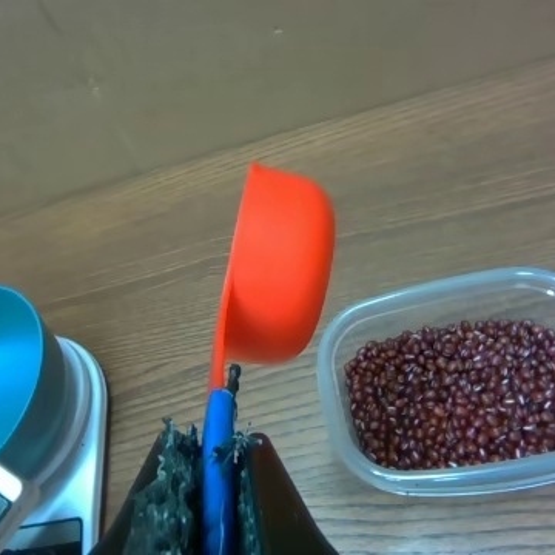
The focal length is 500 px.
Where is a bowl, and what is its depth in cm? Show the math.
Position in the image: (509, 293)
Edges: (461, 277), (502, 490)
Apparent size = √((502 - 461)² + (490 - 277)²) = 217 px
Physical size ≈ 12.2 cm
Distance = focal length × physical size / apparent size = 500 × 12.2 / 217 = 28.1 cm
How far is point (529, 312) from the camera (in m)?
0.311
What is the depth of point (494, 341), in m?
0.314
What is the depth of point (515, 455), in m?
0.264
